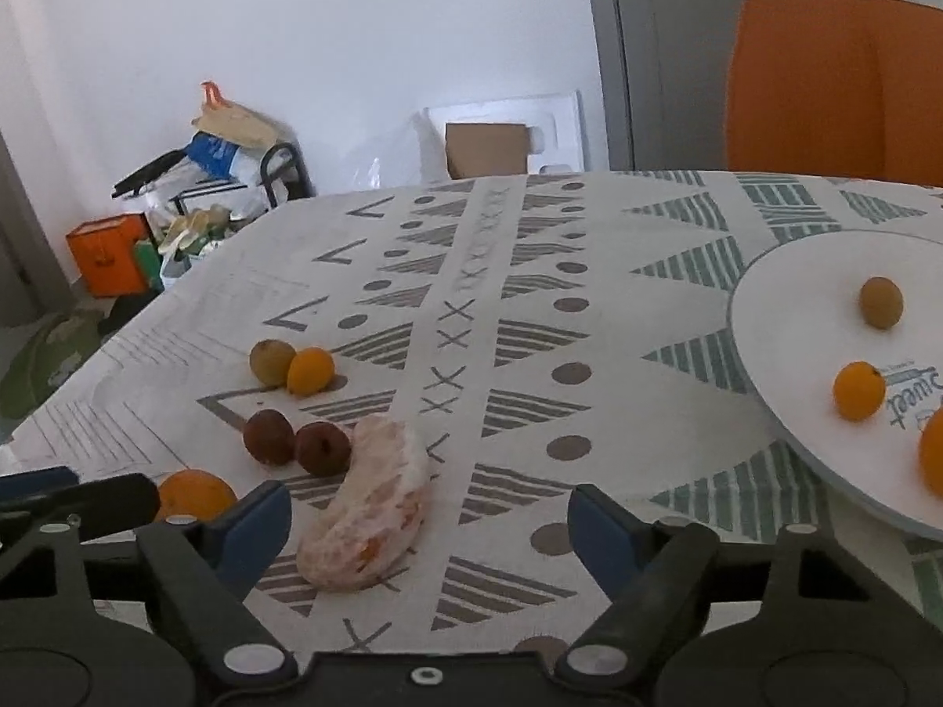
- What's the range from the camera to the small orange citrus at (861, 387)?
a: 1.5 inches
b: 4.4 inches
c: 2.5 inches
d: 7.7 inches
- d
- What would you say the width of the brown fruit at (321, 443) is?
a: 2.0 inches
b: 1.0 inches
- b
